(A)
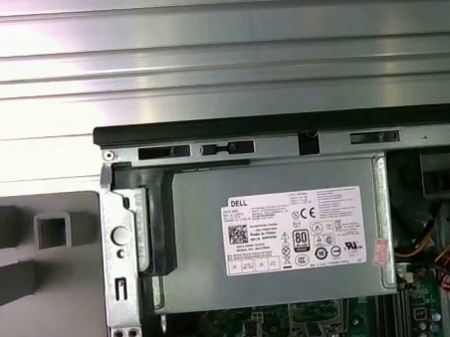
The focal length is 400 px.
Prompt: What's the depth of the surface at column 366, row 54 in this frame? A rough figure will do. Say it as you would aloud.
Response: Thirty-eight centimetres

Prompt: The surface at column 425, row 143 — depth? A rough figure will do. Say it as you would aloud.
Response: Twenty centimetres

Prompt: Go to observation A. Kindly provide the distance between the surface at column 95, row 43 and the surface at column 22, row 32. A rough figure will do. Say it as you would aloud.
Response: Seven centimetres

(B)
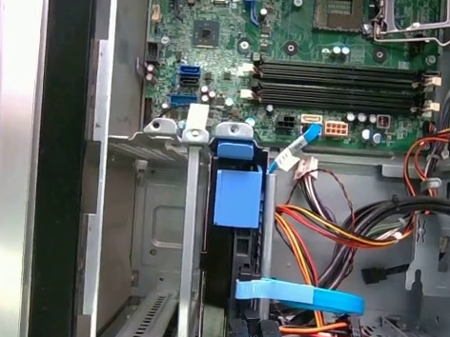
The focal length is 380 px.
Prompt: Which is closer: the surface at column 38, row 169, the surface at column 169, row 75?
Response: The surface at column 38, row 169

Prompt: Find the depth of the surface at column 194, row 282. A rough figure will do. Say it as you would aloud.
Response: Eighteen centimetres

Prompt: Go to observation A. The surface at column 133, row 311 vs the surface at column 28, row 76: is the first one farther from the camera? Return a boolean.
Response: False

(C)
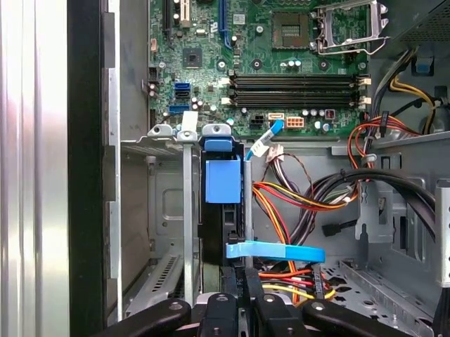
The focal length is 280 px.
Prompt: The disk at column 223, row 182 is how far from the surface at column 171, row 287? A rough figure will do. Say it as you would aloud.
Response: Eleven centimetres

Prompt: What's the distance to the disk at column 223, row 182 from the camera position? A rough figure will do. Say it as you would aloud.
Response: Seventeen centimetres

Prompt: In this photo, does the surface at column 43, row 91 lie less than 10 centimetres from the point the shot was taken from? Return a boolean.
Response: False

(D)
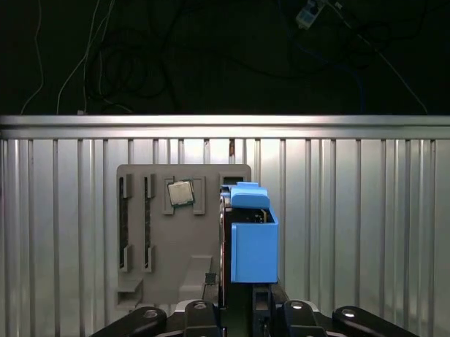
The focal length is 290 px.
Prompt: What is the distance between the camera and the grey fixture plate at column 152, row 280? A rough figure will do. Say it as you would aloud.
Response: Forty-four centimetres

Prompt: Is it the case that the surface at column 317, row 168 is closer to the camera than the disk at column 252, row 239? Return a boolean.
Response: False

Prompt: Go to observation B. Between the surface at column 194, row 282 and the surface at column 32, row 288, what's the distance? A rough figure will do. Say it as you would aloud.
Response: Seven centimetres

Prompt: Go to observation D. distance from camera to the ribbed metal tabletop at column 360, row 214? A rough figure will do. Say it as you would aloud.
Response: Forty-five centimetres

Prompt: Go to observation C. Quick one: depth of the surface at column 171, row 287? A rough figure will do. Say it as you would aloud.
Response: Twenty-two centimetres

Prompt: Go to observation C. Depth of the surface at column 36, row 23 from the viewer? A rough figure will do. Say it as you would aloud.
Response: Thirty-two centimetres

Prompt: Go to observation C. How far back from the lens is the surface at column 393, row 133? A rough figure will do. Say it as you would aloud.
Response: Twenty-eight centimetres

